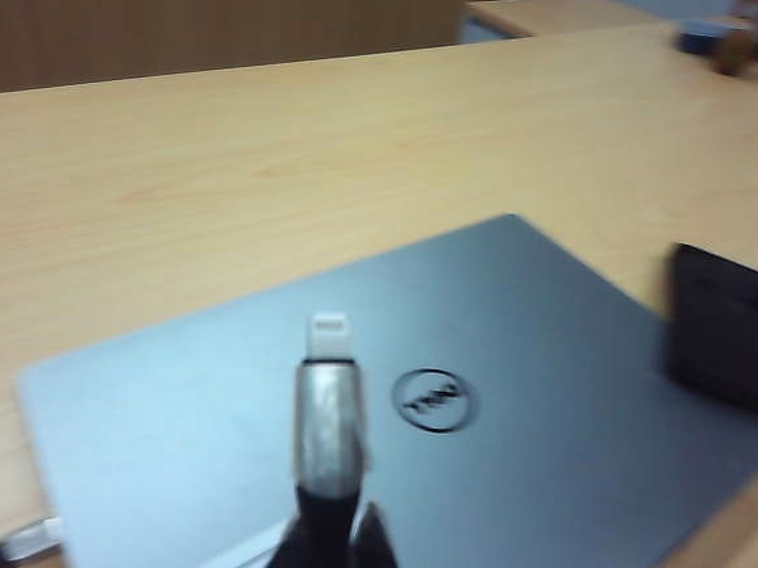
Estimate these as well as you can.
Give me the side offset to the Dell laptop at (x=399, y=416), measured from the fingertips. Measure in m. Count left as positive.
-0.009

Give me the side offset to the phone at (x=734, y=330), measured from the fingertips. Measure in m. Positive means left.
-0.209

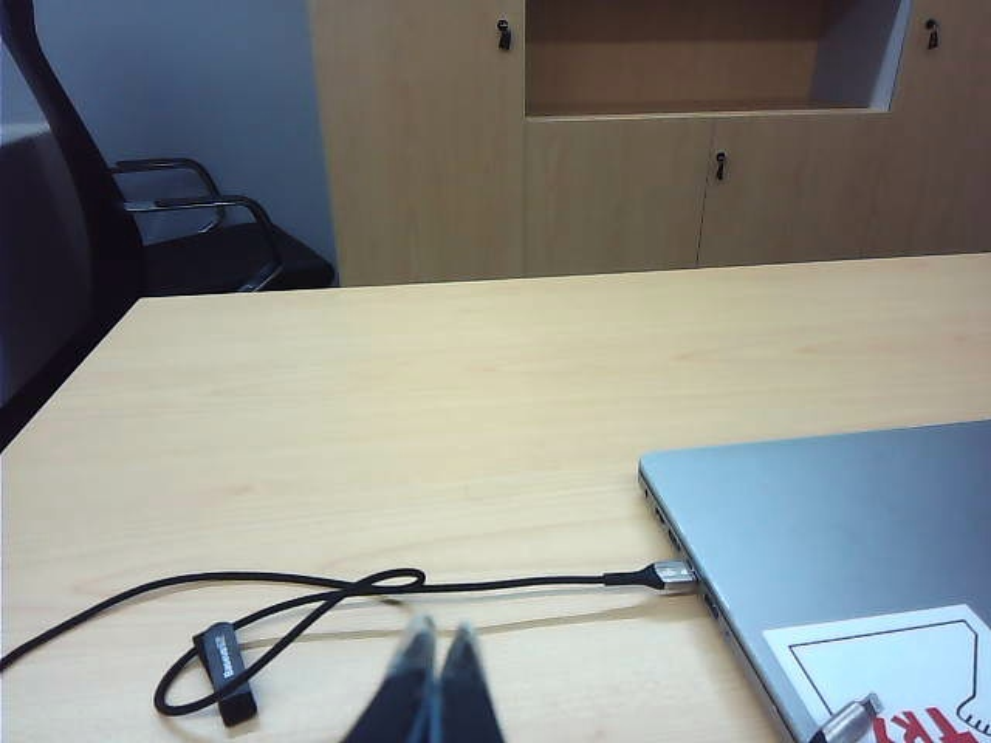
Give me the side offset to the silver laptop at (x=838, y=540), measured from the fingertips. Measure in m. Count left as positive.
-0.160

